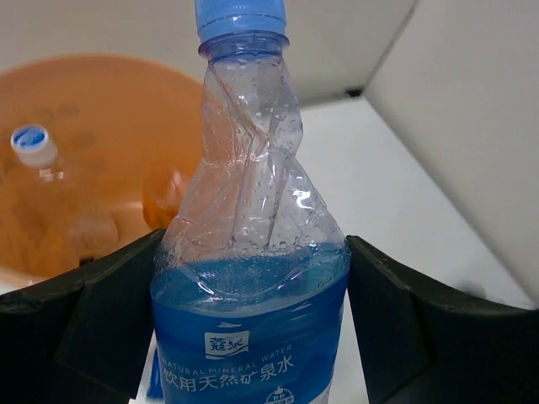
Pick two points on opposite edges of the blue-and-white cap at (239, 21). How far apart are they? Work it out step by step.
True span ≈ 2.9 cm
Edge pixels: (196, 21), (285, 21)
Span in the image = 285 - 196 = 89 px
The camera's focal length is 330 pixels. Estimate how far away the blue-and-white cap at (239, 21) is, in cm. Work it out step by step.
Distance = focal length × true span / span in the image = 330 × 2.9 / 89 = 10.8 cm
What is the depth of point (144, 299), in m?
0.119
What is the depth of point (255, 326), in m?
0.090
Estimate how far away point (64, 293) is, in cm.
7.6
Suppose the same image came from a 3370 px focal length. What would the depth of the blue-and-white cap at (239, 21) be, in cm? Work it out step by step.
Distance = focal length × true span / span in the image = 3370 × 2.9 / 89 = 109.8 cm
